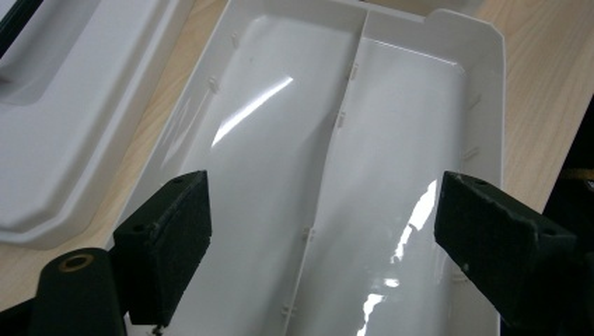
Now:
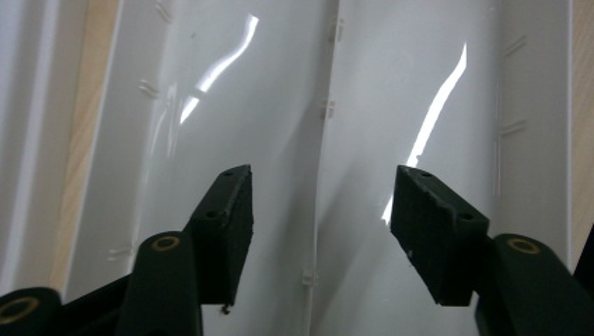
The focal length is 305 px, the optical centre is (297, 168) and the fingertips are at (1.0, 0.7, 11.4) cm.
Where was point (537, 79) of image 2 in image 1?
[487, 120]
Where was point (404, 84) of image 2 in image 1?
[397, 114]
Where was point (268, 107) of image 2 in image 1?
[294, 115]
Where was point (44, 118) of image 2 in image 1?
[135, 88]
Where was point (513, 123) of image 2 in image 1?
[471, 150]
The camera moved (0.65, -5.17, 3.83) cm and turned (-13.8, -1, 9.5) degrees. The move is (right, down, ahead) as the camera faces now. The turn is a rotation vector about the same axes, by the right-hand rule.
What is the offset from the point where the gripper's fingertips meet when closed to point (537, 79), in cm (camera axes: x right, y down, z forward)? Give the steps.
Same point in image 1: (487, 120)
Lens distortion: small
With the camera's turn undone = (487, 120) rotated by (13.8, 1, -9.5) degrees = (493, 4)
Parallax in y = 4 - 79 = -75 px
Pixels from centre = 4 - 168 = -164 px
Depth = (focal length · move down - pixels from centre · move ahead) / parallax = (305 · (-5.17) - (-164) · 3.83) / (-75) = (-1576.85 - (-628.12)) / (-75) = -948.73 / (-75) = 12.6 cm
Right of the camera = (x - centre x) · depth / focal length = (537 - 297) · 12.6 / 305 = 9.9 cm
Down from the camera = (y - centre y) · depth / focal length = (79 - 168) · 12.6 / 305 = -3.7 cm
From the fingertips = (right, down, depth) - fingertips = (9.9, -3.7, 12.6) - (1.0, 0.7, 11.4) = (8.9, -4.4, 1.2) cm
Between the fingers? no
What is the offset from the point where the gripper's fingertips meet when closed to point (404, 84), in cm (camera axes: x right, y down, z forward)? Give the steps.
Same point in image 1: (397, 114)
Lens distortion: small
With the camera's turn undone = (397, 114) rotated by (13.8, 1, -9.5) degrees = (394, 15)
Parallax in y = 15 - 84 = -69 px
Pixels from centre = 15 - 168 = -153 px
Depth = (focal length · move down - pixels from centre · move ahead) / parallax = (305 · (-5.17) - (-153) · 3.83) / (-69) = (-1576.85 - (-585.99)) / (-69) = -990.86 / (-69) = 14.4 cm
Right of the camera = (x - centre x) · depth / focal length = (404 - 297) · 14.4 / 305 = 5.1 cm
Down from the camera = (y - centre y) · depth / focal length = (84 - 168) · 14.4 / 305 = -4.0 cm
From the fingertips = (right, down, depth) - fingertips = (5.1, -4.0, 14.4) - (1.0, 0.7, 11.4) = (4.1, -4.7, 3.0) cm
Between the fingers? no
